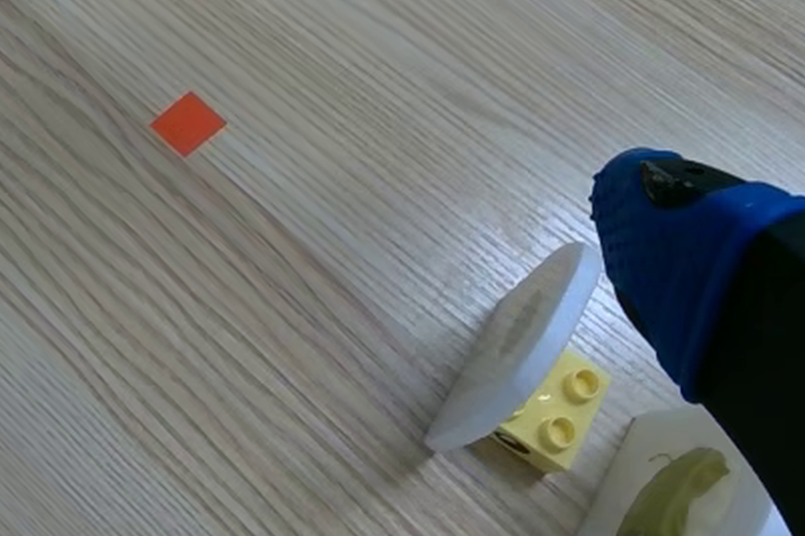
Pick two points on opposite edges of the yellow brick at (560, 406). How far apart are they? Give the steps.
True span: about 3.4 cm
Edges: (526, 458), (590, 362)
Apparent span = sqrt((590 - 526)^2 + (458 - 362)^2) = 115 px
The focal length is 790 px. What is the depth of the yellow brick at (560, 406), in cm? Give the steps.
Depth = focal length * true span / apparent span = 790 * 3.4 / 115 = 23.4 cm
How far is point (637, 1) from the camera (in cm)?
31.8
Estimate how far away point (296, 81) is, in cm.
29.3
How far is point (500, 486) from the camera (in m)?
0.240
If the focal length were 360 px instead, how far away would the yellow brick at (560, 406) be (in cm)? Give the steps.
Depth = focal length * true span / apparent span = 360 * 3.4 / 115 = 10.6 cm
